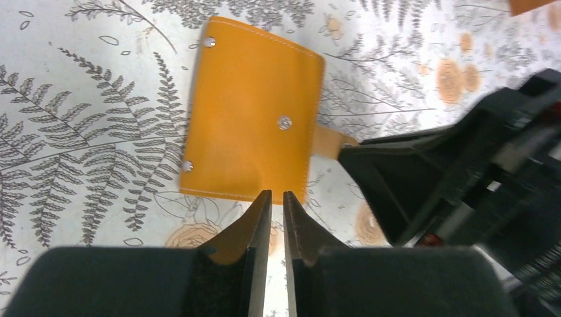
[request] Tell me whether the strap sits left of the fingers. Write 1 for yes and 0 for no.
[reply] 0
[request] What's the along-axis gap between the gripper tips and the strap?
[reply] approximately 7.1 centimeters
